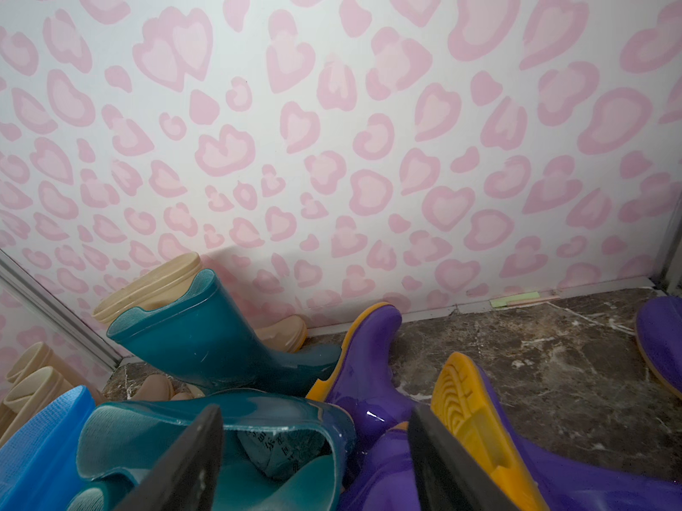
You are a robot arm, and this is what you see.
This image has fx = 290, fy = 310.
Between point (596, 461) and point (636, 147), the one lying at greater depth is point (636, 147).
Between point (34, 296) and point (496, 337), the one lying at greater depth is point (34, 296).
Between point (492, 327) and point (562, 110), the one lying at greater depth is point (492, 327).
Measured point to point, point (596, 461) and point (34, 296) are 103.0cm apart.
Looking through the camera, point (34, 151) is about 42.8cm away.
